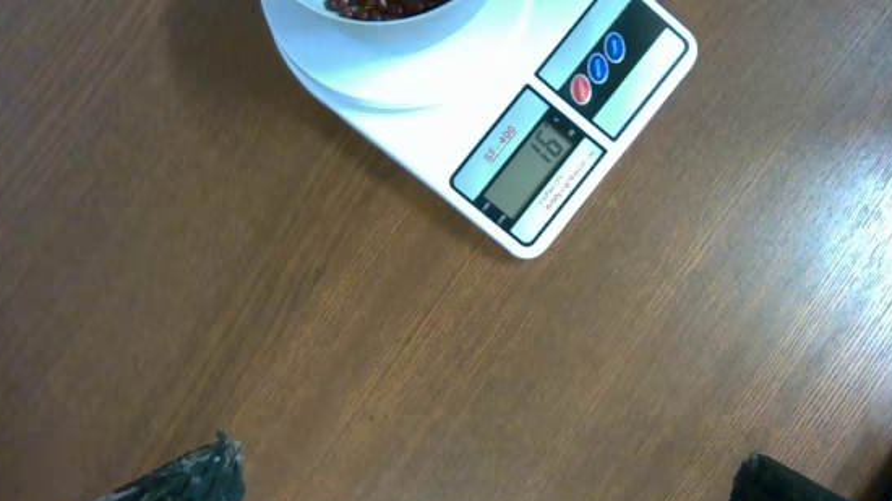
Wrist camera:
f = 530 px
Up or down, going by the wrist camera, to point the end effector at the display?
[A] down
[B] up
B
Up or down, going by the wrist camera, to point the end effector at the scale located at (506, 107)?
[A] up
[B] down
A
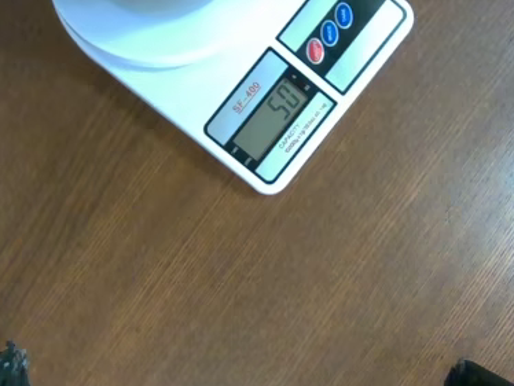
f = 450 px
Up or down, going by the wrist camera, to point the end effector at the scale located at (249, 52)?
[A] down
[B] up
B
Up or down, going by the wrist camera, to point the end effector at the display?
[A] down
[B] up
B
